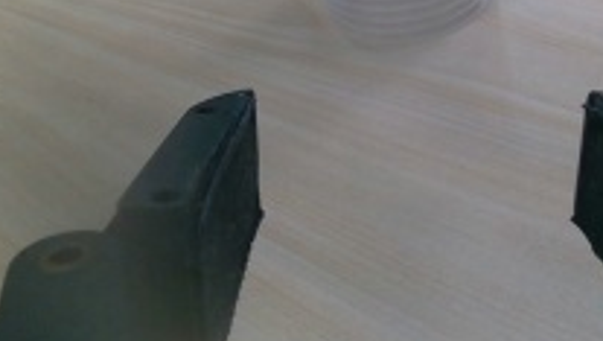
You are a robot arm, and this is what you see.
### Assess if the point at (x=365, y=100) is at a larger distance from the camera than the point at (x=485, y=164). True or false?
True

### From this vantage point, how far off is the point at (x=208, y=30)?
27.0 cm

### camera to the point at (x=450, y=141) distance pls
19.6 cm

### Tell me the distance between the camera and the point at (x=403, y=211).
18.5 cm

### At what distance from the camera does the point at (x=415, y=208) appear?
18.4 cm

